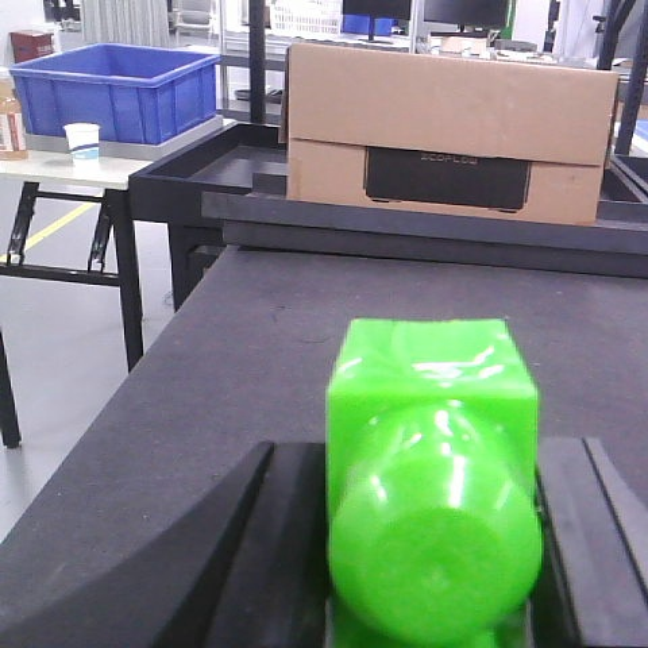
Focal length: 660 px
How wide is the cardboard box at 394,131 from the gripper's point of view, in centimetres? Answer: ~21.3 cm
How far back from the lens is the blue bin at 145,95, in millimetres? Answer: ~1436 mm
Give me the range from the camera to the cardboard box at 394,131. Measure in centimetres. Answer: ~94.4 cm
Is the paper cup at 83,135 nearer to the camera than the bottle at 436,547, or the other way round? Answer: the bottle
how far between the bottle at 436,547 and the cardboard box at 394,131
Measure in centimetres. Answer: ~90.2 cm
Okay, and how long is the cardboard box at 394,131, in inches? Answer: ~17.8 in
